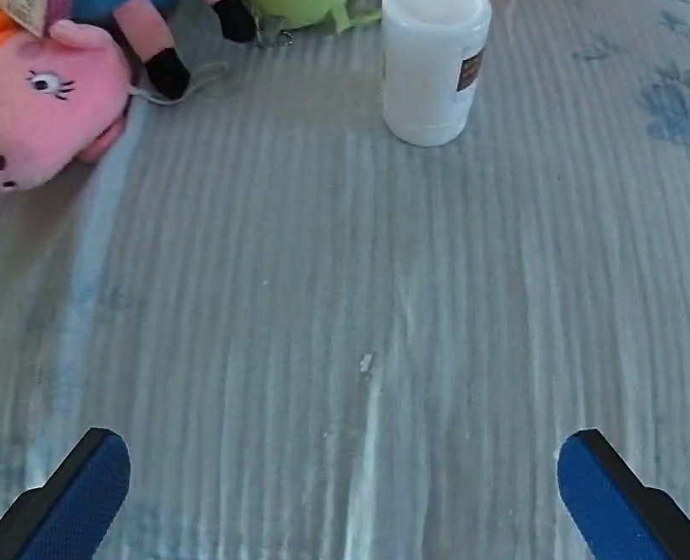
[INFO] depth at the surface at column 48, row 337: 21.5 centimetres
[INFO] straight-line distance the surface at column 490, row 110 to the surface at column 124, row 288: 19.8 centimetres
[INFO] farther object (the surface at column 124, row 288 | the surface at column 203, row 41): the surface at column 203, row 41
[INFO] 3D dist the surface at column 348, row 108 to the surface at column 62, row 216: 15.5 centimetres
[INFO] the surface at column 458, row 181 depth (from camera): 23.5 centimetres
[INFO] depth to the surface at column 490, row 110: 25.1 centimetres
